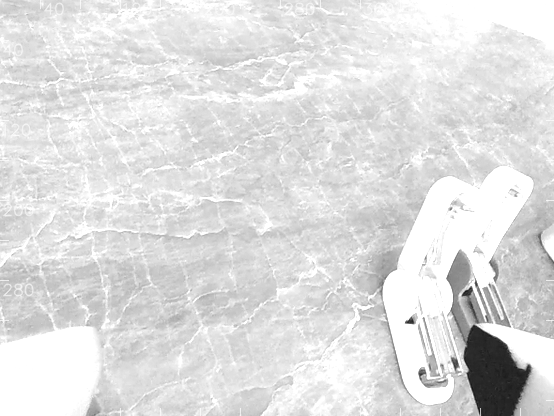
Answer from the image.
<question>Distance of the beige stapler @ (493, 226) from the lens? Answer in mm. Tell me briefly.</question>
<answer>Around 222 mm.</answer>
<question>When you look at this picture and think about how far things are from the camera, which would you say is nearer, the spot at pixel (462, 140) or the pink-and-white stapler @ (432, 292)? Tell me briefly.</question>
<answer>Going with the pink-and-white stapler @ (432, 292).</answer>
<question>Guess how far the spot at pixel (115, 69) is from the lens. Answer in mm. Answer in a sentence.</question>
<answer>The camera is 229 mm from the spot at pixel (115, 69).</answer>
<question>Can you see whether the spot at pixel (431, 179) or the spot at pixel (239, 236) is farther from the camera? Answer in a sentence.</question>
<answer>The more distant is the spot at pixel (431, 179).</answer>
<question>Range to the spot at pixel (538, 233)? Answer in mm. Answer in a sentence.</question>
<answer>The spot at pixel (538, 233) sits about 313 mm away.</answer>
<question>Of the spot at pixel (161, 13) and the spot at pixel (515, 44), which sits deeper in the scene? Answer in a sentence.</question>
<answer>The spot at pixel (515, 44) is deeper.</answer>
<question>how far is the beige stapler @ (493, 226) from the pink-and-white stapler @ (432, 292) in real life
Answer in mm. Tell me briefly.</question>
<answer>61 mm or so.</answer>
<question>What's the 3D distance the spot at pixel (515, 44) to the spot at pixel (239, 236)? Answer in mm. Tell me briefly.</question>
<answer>626 mm</answer>
